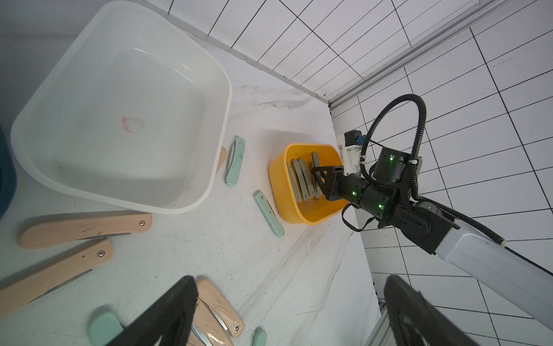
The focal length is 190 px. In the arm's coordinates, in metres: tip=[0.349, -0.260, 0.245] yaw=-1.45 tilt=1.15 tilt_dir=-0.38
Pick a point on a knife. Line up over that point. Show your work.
Knife: pixel (127, 225)
Where the gripper would land: (150, 279)
Error right in the picture ≈ -0.040 m
Error up in the picture ≈ 0.053 m
Picture right, in the arm's axes = (cos(yaw), sin(yaw)) = (cos(-1.45), sin(-1.45)) = (0.121, -0.993)
Picture up, in the arm's axes = (-sin(yaw), cos(yaw)) = (0.993, 0.121)
Move = error right * picture right + error up * picture up = -0.040 * (0.121, -0.993) + 0.053 * (0.993, 0.121) = (0.048, 0.046) m
New position = tip + move = (0.349, -0.260) + (0.048, 0.046) = (0.397, -0.214) m
Distance to move = sqrt(0.048^2 + 0.046^2) = 0.066 m
Lined up before the move (within 0.02 m)? 0.066 >= 0.02, so no
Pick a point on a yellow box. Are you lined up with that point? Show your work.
Yellow box: pixel (298, 213)
Where the gripper would land: (150, 279)
Error right in the picture ≈ 0.201 m
Error up in the picture ≈ 0.104 m
Picture right, in the arm's axes = (cos(yaw), sin(yaw)) = (cos(-1.45), sin(-1.45)) = (0.121, -0.993)
Picture up, in the arm's axes = (-sin(yaw), cos(yaw)) = (0.993, 0.121)
Move = error right * picture right + error up * picture up = 0.201 * (0.121, -0.993) + 0.104 * (0.993, 0.121) = (0.128, -0.187) m
New position = tip + move = (0.349, -0.260) + (0.128, -0.187) = (0.477, -0.447) m
Distance to move = sqrt(0.128^2 + (-0.187)^2) = 0.227 m
Lined up (within 0.02 m)? 0.227 >= 0.02, so no
